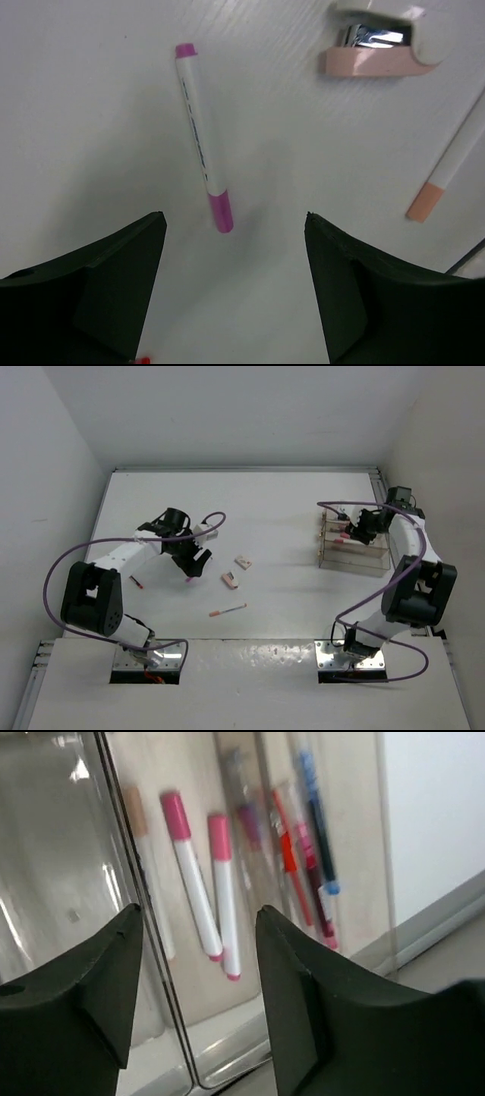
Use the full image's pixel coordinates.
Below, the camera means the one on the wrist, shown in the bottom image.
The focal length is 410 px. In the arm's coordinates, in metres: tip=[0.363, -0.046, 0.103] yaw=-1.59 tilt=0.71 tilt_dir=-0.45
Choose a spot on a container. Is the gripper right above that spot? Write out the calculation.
Container: pixel (24, 843)
Where the gripper would land: (135, 852)
Gap right in the picture: about -0.065 m
Gap up in the picture: about 0.011 m
Picture right, in the arm's axes = (cos(yaw), sin(yaw)) = (cos(-1.59), sin(-1.59)) = (-0.019, -1.000)
Picture up, in the arm's axes = (-sin(yaw), cos(yaw)) = (1.000, -0.019)
Move = gap right * picture right + gap up * picture up = -0.065 * (-0.019, -1.000) + 0.011 * (1.000, -0.019) = (0.012, 0.065) m
New position = tip + move = (0.363, -0.046) + (0.012, 0.065) = (0.375, 0.019) m
Length of the move = sqrt(0.012^2 + 0.065^2) = 0.066 m
Lined up (within 0.02 m)? 0.066 >= 0.02, so no
